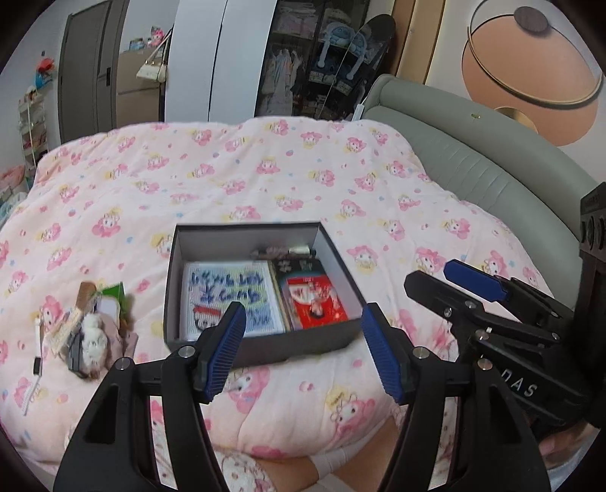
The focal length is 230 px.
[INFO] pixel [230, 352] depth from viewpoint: 9.1 centimeters
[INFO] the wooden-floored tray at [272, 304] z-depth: not in frame
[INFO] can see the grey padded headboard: 1
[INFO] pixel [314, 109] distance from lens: 184.1 centimeters
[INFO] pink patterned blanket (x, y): [264, 177]
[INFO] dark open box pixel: [261, 346]
